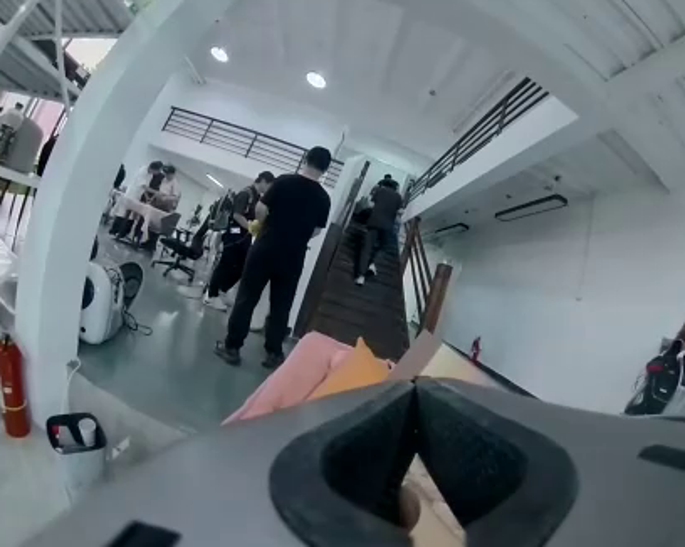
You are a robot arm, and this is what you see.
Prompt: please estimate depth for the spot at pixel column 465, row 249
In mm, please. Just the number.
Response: 4604

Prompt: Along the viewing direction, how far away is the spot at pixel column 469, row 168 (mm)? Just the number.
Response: 2767

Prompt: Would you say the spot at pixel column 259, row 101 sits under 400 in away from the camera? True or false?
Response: True.

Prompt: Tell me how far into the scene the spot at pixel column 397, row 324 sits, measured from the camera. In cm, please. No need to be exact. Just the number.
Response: 334

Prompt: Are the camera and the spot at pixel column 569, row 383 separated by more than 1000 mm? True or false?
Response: True.

